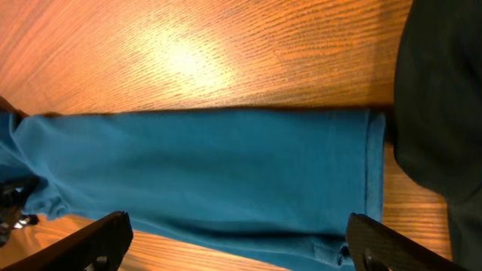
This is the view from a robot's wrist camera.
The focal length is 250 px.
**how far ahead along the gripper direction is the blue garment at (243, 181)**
It's 11.8 centimeters.

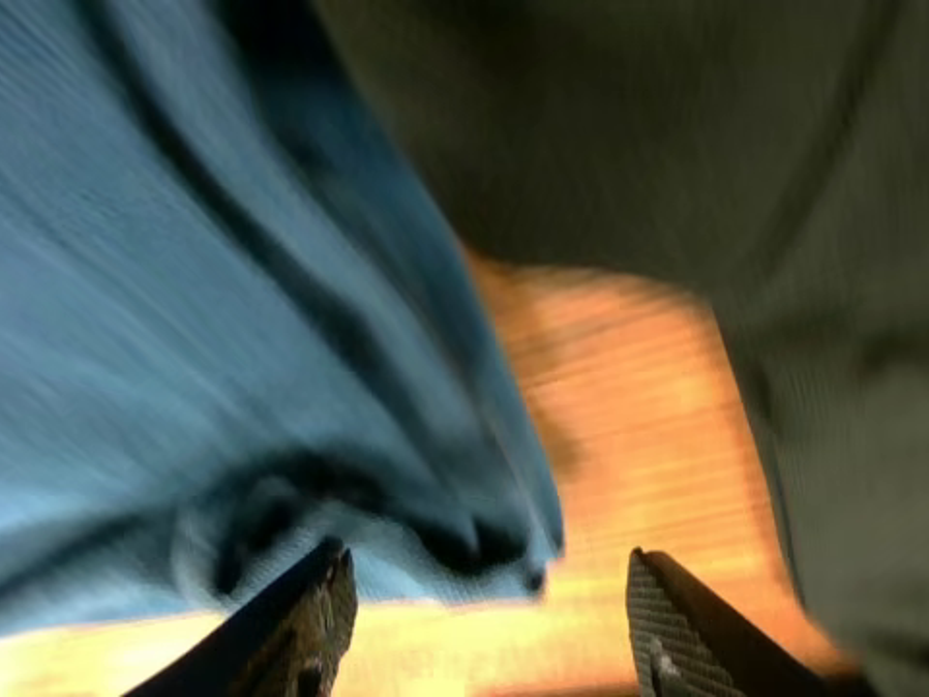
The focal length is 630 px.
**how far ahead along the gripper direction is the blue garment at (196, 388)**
It's 3.3 centimeters.

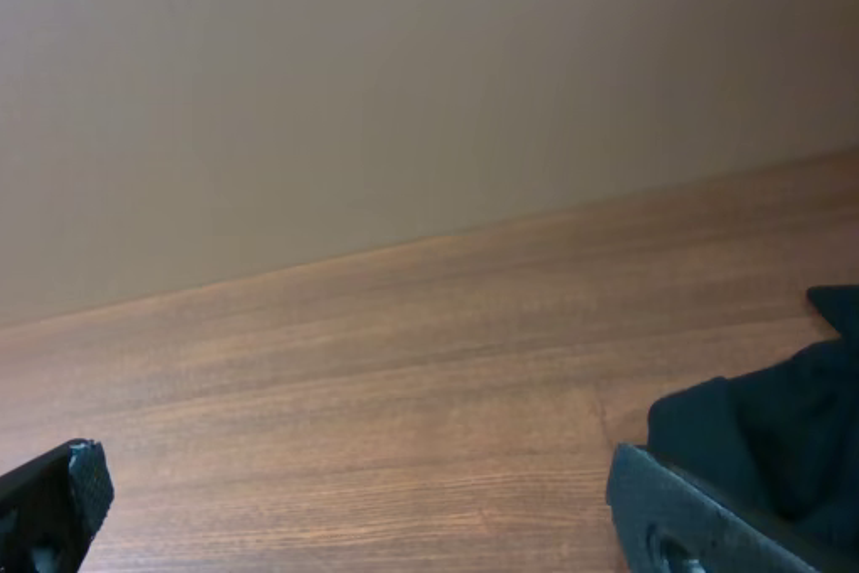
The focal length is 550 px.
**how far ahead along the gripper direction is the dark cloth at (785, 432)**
It's 13.6 centimeters.

